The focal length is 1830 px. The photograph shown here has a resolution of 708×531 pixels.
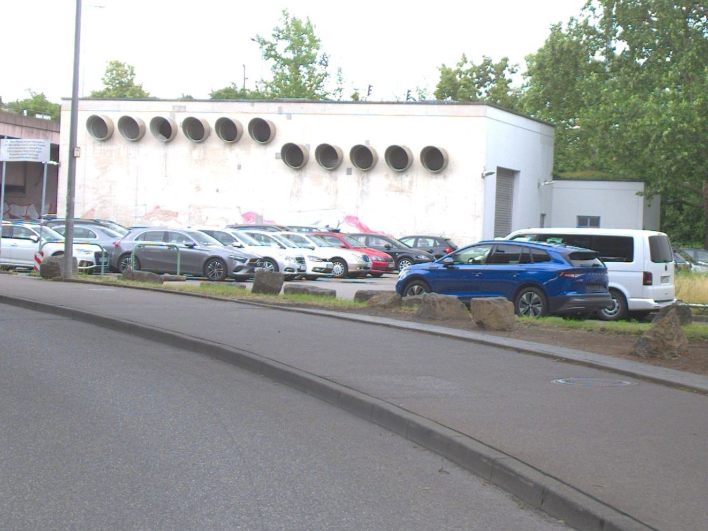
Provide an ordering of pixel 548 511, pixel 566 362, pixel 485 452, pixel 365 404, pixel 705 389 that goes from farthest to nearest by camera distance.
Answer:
pixel 566 362 → pixel 705 389 → pixel 365 404 → pixel 485 452 → pixel 548 511

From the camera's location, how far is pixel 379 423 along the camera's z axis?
13489 mm

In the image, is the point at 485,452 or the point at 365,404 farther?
the point at 365,404

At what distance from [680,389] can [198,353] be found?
635cm

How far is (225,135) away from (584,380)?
62245 millimetres

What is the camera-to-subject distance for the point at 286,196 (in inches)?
3013

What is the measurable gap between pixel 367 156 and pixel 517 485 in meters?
65.2

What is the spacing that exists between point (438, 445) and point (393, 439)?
2.01ft

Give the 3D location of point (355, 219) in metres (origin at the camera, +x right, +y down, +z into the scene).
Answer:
(0.04, -1.89, 75.51)

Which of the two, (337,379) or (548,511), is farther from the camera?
(337,379)

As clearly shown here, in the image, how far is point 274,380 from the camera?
16.7 metres

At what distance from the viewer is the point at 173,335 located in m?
22.1

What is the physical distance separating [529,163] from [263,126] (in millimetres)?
11325

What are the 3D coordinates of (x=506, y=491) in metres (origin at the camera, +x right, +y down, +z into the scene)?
(0.85, 1.26, 10.28)

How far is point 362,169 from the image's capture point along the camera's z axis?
75.5 m

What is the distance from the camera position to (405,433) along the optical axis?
1294 cm

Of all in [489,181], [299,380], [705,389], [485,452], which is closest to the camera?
[485,452]

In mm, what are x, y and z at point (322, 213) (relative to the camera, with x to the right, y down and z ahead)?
(-1286, -2140, 76008)

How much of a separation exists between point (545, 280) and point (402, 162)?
39038mm

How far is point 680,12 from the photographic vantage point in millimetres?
78836

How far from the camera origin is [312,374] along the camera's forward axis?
52.9 ft

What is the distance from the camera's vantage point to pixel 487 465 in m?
11.1

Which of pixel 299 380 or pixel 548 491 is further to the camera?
pixel 299 380
